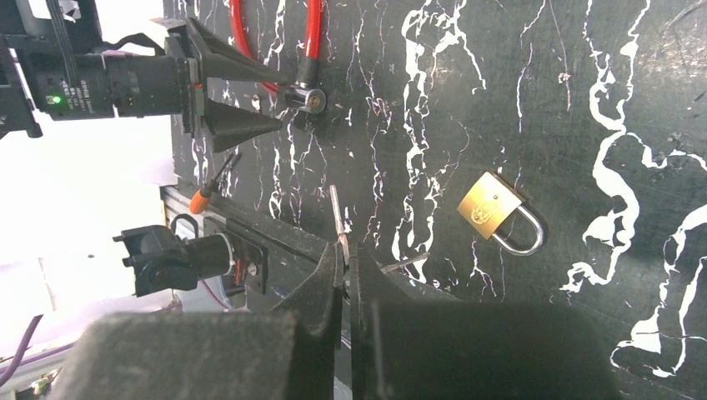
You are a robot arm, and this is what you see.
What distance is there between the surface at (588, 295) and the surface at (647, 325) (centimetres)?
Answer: 3.0
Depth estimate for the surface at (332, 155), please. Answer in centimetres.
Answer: 36.8
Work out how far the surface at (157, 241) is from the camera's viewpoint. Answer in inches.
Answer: 18.6
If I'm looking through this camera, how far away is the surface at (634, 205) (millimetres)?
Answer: 194
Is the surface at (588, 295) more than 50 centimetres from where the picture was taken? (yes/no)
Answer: No.
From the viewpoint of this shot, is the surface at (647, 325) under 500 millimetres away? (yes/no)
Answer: Yes.
